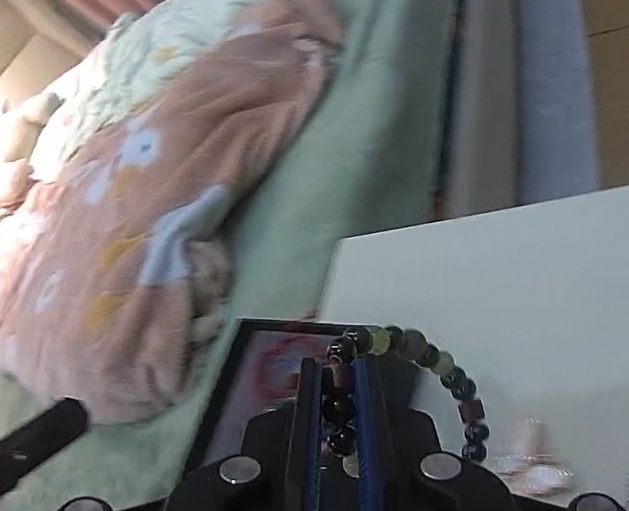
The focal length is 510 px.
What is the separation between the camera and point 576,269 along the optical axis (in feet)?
0.83

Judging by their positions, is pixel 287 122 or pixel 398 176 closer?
pixel 398 176

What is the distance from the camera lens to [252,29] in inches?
24.29

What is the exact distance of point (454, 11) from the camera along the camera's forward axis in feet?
2.37

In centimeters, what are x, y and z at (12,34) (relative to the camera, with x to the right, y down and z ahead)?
(-150.7, -106.9, 203.5)

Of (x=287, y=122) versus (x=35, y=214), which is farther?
(x=35, y=214)

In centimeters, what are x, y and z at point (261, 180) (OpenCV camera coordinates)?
(-5.7, -8.0, 54.3)

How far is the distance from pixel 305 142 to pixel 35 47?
2.29m

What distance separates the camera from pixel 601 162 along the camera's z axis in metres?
0.78

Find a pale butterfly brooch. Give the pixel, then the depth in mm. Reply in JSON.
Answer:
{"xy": [530, 463], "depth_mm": 217}

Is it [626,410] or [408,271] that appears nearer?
[626,410]

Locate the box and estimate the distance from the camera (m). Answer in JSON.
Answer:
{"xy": [226, 401], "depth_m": 0.310}

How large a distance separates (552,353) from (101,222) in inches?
20.70

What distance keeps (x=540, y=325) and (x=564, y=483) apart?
0.284ft

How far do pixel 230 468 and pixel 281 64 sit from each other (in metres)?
0.57

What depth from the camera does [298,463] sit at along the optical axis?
0.08 m

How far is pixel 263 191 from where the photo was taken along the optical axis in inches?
20.82

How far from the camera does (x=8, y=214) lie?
1448 mm

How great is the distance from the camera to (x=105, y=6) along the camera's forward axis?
203.3cm
